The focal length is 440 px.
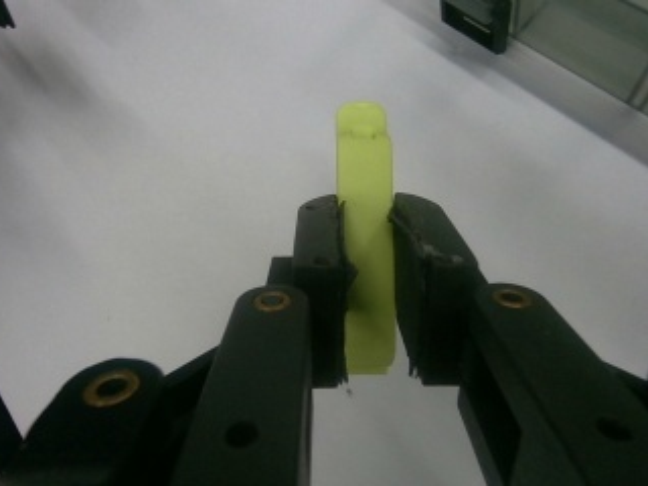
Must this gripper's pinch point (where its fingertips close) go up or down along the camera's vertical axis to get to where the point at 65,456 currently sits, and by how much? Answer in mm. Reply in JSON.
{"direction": "down", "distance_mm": 17}

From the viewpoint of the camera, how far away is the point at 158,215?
0.655 feet

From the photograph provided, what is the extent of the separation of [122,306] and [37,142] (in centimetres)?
11.1

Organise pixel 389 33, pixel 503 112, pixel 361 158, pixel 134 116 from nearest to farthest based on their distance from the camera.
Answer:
pixel 361 158, pixel 503 112, pixel 389 33, pixel 134 116

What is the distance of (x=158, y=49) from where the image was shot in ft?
0.722

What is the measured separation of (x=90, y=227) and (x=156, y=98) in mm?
70

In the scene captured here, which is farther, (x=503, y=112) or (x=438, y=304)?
(x=503, y=112)

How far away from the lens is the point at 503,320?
6.5 centimetres

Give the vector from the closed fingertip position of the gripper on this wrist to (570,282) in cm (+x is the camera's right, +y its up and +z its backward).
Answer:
(6.7, -0.6, -2.5)

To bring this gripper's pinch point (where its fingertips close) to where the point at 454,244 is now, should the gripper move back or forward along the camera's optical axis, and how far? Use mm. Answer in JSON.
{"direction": "back", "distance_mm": 36}

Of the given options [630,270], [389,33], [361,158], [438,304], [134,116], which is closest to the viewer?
[438,304]

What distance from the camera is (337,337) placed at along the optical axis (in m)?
0.076

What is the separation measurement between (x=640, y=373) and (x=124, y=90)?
0.245 m

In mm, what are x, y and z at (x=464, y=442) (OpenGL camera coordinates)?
(45, -64, -139)

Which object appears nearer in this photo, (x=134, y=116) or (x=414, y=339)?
(x=414, y=339)

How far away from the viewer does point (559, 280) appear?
0.138m

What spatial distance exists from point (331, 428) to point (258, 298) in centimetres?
10.2

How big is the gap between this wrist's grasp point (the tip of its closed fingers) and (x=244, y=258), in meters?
0.081

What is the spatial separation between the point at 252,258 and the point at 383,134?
9.8 centimetres

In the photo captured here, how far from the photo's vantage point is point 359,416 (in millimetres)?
152

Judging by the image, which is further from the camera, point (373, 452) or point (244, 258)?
point (244, 258)

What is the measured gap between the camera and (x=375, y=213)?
9.2 centimetres

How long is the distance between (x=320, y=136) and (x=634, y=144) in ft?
0.359

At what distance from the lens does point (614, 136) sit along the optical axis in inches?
5.53

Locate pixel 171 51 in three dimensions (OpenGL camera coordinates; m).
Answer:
(-0.075, 0.094, -0.217)

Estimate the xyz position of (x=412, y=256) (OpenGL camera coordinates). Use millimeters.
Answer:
(16, -2, -78)

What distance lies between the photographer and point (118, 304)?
0.649 feet
